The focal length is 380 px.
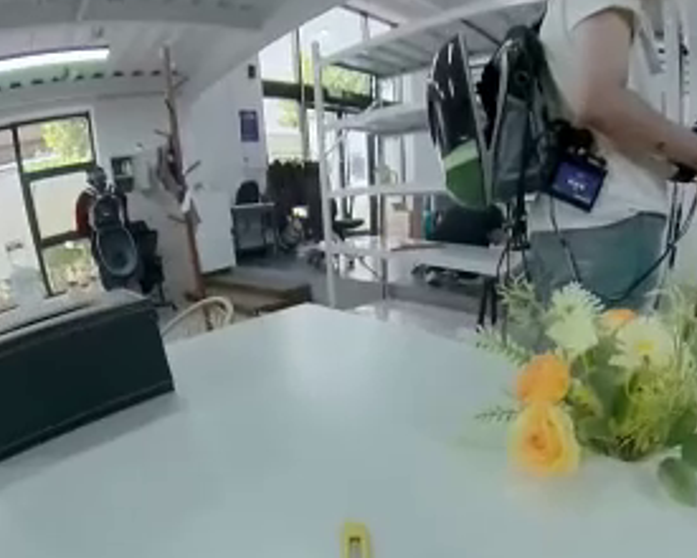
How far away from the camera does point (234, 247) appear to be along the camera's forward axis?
17.618 feet

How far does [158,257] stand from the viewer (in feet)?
13.737

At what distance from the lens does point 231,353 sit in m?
0.443

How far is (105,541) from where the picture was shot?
16.2 centimetres

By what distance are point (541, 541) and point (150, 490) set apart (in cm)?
24.0

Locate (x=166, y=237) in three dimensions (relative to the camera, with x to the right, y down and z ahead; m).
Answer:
(-2.132, -0.581, 4.497)

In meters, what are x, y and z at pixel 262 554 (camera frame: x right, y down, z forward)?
(-0.045, 0.133, 0.154)

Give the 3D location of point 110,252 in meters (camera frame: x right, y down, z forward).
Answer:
(-2.408, -0.400, 3.729)

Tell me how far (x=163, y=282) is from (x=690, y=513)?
16.214ft

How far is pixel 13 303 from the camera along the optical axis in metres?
3.858

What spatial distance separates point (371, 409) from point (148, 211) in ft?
15.680

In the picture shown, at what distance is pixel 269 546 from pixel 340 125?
259.7cm

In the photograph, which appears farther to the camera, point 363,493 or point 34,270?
point 34,270

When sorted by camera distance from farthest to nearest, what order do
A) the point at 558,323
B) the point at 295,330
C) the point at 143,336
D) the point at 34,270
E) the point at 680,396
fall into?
the point at 34,270 > the point at 295,330 > the point at 143,336 > the point at 558,323 > the point at 680,396

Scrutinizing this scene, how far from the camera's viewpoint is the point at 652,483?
0.582 ft

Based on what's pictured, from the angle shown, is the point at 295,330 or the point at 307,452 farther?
the point at 295,330

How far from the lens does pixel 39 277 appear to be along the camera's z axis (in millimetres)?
3977

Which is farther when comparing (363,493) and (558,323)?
(558,323)

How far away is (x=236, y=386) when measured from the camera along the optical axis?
0.353m

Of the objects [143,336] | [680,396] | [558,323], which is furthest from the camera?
[143,336]

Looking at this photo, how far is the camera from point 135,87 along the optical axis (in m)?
4.561

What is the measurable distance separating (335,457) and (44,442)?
272 millimetres

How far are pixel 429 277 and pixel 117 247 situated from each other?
3.109m
